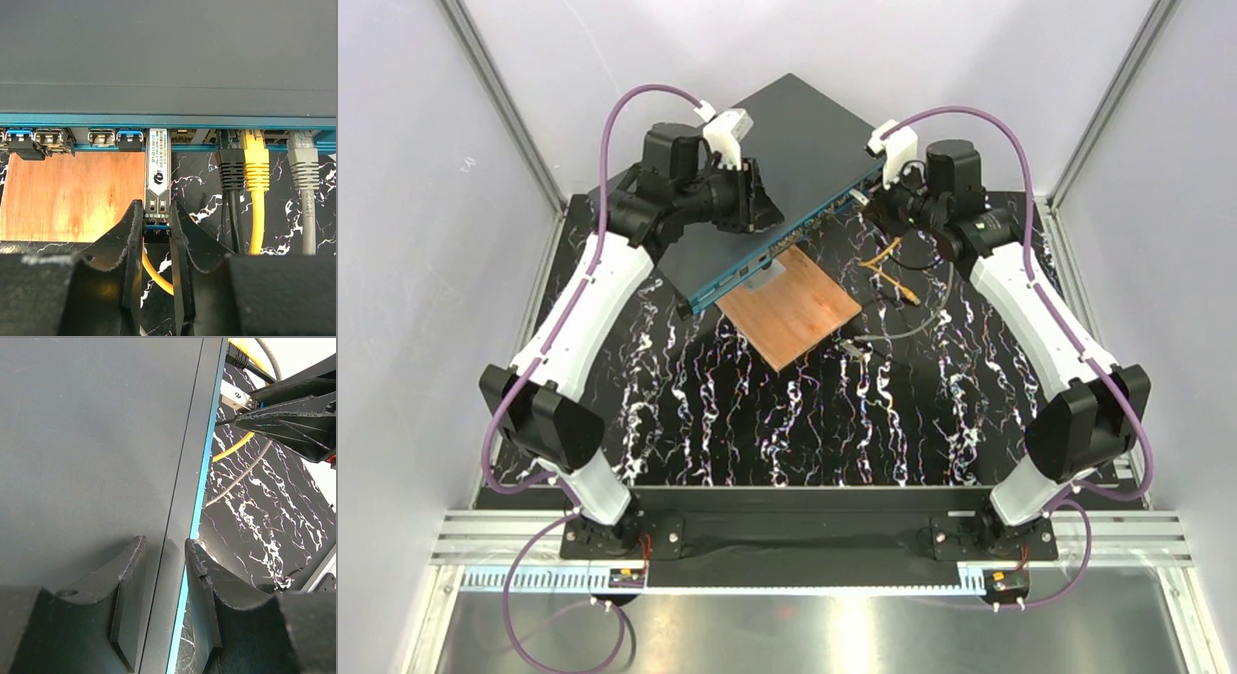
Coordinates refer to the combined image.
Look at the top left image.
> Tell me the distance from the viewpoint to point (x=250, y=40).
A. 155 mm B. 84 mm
A
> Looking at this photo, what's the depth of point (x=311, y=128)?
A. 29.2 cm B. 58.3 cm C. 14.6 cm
C
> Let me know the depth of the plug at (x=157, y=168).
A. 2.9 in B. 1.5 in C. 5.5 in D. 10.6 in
C
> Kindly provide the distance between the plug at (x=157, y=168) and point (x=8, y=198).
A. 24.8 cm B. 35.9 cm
B
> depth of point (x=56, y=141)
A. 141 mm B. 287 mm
A
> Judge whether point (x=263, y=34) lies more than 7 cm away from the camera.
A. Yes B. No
A
